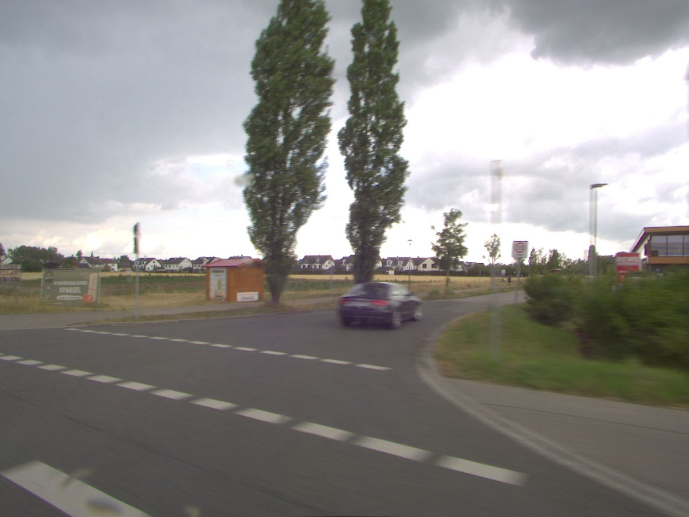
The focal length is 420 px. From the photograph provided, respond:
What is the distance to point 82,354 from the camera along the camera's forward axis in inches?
304

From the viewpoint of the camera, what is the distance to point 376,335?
1160 cm

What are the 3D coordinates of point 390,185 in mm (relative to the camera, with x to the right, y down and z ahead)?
(2540, -3853, 23408)

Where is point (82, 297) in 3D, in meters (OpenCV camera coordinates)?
(-13.05, 1.87, 21.06)

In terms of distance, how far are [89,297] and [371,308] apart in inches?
630

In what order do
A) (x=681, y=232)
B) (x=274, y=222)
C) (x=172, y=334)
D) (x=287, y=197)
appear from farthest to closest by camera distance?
(x=681, y=232), (x=274, y=222), (x=287, y=197), (x=172, y=334)

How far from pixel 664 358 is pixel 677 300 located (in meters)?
1.18

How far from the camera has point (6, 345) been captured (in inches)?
347

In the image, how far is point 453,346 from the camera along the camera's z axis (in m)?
9.66

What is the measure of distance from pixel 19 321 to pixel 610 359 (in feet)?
55.5

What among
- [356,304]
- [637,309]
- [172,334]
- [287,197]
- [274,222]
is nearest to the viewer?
[637,309]

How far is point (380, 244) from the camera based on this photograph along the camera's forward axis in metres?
24.3

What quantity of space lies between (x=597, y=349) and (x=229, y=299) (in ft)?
59.9

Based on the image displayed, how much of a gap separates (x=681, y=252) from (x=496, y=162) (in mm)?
65805

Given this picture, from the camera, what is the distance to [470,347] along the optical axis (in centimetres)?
953

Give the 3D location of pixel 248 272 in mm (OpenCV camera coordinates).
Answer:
(-5565, 808, 24583)

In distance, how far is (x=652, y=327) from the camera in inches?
354

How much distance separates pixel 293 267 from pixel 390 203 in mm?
7890

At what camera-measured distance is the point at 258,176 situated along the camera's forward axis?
60.2 ft

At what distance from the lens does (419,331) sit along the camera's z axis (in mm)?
12673

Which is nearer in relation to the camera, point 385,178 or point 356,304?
point 356,304

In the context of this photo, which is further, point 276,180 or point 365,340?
point 276,180

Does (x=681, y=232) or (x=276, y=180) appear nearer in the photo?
(x=276, y=180)
